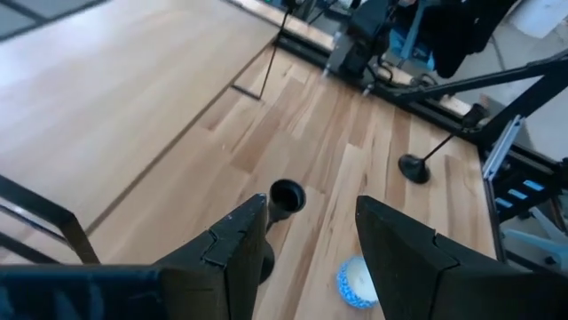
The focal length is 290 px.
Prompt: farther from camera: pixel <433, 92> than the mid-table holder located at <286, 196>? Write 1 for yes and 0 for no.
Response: 1

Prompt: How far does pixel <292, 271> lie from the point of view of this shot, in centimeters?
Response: About 38.3 centimeters

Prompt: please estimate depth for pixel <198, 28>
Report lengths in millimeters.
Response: About 396 millimeters

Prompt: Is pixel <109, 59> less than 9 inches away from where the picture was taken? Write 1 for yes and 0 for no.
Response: 0

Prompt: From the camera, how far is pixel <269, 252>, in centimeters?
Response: About 38.6 centimeters

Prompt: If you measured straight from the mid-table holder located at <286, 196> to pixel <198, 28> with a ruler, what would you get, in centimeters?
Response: About 28.4 centimeters

